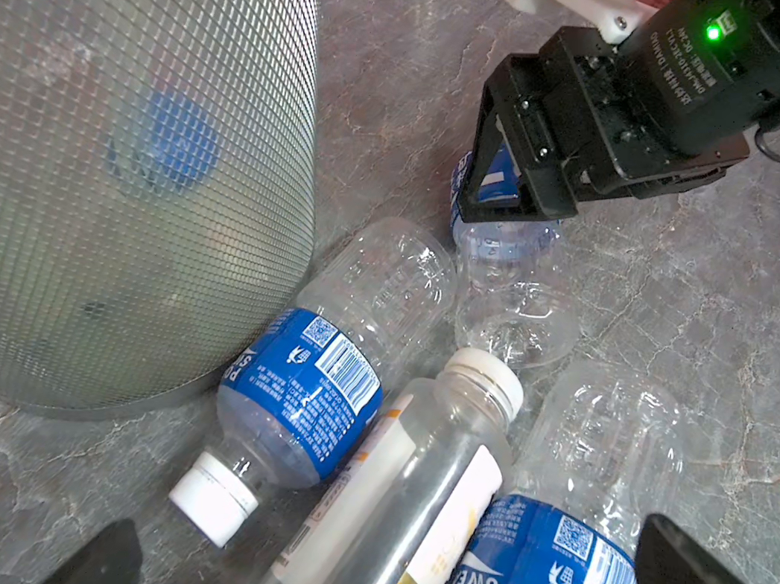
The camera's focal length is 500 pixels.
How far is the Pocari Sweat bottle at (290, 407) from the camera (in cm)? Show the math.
Actual size ≈ 15.7 cm
Endpoints: (196, 524), (430, 234)
Size in pixels = sqrt((430 - 196)^2 + (524 - 234)^2) = 373 px
Depth = focal length * actual size / size in pixels = 500 * 15.7 / 373 = 21.0 cm
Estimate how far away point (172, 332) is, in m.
0.211
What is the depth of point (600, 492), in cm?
19.4
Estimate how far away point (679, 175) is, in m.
0.214
